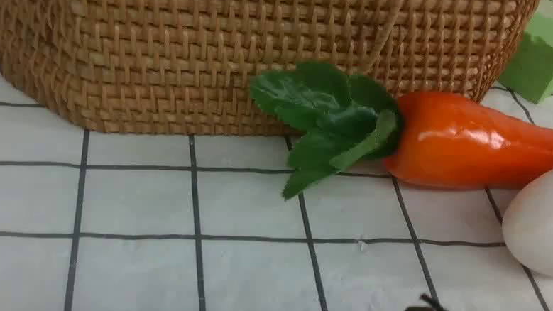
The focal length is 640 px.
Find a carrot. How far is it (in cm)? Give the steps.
Position in the image: (468, 148)
Edges: (488, 186), (497, 111)
Span in the image = √((497 - 488)² + (186 - 111)²) = 76 px
True span ≈ 3.5 cm
Distance from the camera = focal length × true span / span in the image = 640 × 3.5 / 76 = 29.5 cm
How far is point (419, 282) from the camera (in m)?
0.267
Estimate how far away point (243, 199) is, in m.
0.283
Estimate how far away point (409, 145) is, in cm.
27.9
